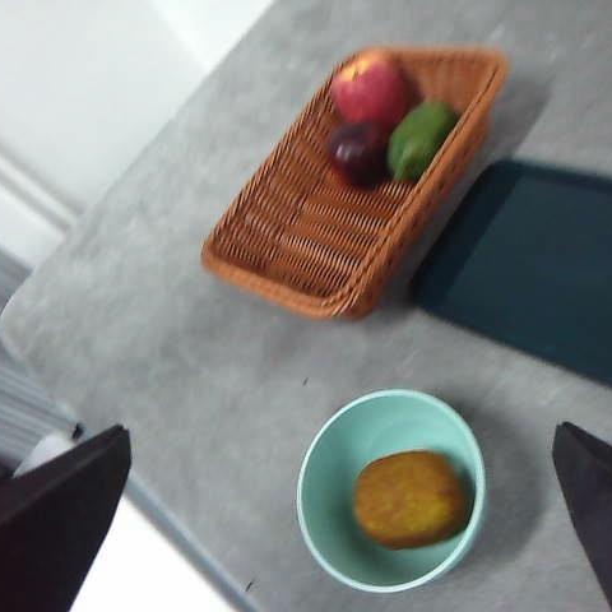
the green fruit seen at (417,139) offset from gripper (L/R) (cm; positive means right)	+6.4
the mint-green ribbed bowl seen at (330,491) approach-axis distance ahead of gripper (cm)	21.0
hand move to the dark purple fruit seen at (357,151) (cm; count right and up and forward as positive)	(+1.4, +1.4, +42.3)
alignment offset from the tool axis to the mint-green ribbed bowl (cm; use signs: + is right and up)	(-0.8, -18.5)
range to the brown wicker basket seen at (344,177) from gripper tips (cm)	44.0
the plate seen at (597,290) from gripper fingertips (cm)	33.8
